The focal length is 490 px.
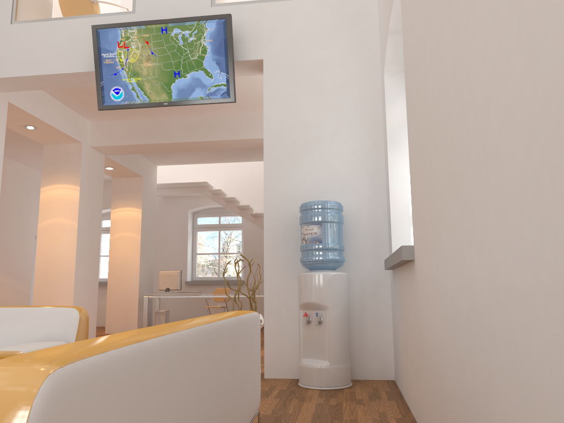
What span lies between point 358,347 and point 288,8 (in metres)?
3.29

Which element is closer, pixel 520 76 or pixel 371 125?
pixel 520 76

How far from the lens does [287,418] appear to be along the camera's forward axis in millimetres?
2914

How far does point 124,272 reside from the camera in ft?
30.5

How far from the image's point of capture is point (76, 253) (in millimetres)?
7123

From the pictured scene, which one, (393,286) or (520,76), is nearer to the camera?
(520,76)

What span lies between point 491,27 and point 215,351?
1.21 meters

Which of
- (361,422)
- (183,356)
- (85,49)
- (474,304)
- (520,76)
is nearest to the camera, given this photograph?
(520,76)

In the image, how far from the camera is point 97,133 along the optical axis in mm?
7588

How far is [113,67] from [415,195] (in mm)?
3468

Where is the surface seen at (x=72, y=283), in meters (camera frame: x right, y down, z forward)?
(-3.02, 1.04, 7.04)

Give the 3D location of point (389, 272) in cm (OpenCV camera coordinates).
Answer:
(95, 53, 429)

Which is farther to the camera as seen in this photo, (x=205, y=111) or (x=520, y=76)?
(x=205, y=111)

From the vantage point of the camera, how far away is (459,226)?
1.62 m

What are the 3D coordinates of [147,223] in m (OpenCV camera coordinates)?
(-2.67, 0.25, 9.69)

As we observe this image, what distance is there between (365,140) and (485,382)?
132 inches

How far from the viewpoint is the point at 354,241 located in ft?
14.3

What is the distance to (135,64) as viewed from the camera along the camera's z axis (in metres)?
4.75

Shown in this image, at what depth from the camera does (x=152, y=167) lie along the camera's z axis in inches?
395

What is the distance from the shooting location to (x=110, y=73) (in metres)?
4.80

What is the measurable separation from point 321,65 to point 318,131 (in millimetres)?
658

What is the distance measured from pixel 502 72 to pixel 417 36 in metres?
1.33

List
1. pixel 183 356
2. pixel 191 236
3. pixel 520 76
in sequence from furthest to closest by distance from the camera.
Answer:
pixel 191 236 → pixel 183 356 → pixel 520 76
